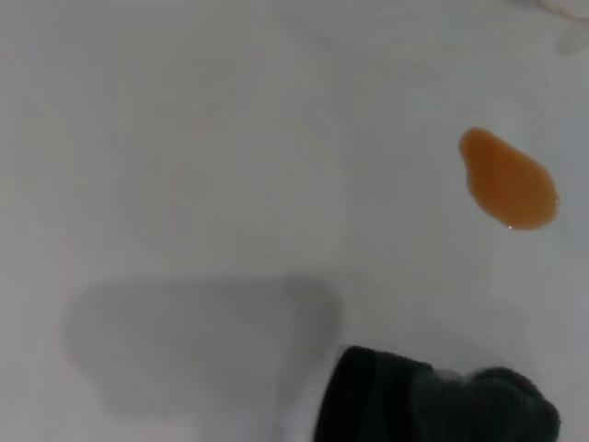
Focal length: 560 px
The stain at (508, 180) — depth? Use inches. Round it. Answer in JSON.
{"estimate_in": 9}

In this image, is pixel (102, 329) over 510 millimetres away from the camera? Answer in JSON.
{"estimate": false}

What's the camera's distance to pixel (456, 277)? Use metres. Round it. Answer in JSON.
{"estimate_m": 0.23}

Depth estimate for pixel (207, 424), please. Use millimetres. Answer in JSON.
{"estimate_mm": 213}

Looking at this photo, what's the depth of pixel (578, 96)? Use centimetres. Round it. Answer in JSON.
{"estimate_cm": 25}

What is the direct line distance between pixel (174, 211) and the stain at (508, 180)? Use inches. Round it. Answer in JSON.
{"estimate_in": 6}

